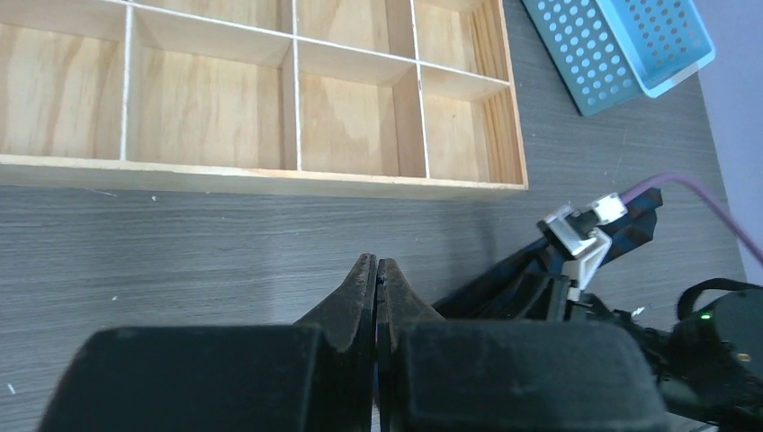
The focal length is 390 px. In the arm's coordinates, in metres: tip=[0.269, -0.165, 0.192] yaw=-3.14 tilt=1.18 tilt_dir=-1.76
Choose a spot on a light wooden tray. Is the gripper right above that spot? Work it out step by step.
Light wooden tray: at (253, 96)
Spot straight below the gripper: (280, 294)
Error right in the image: about -0.036 m
Error up in the image: about 0.157 m
Image right, in the arm's axes = (cos(yaw), sin(yaw)) = (cos(-3.14), sin(-3.14)) = (-1.000, -0.002)
Image up, in the arm's axes = (-sin(yaw), cos(yaw)) = (0.002, -1.000)
Move = error right * image right + error up * image up = -0.036 * (-1.000, -0.002) + 0.157 * (0.002, -1.000) = (0.036, -0.157) m
New position = tip + move = (0.269, -0.165) + (0.036, -0.157) = (0.305, -0.322) m
Length of the move = sqrt(0.036^2 + (-0.157)^2) = 0.161 m
Lined up (within 0.02 m)? 0.161 >= 0.02, so no
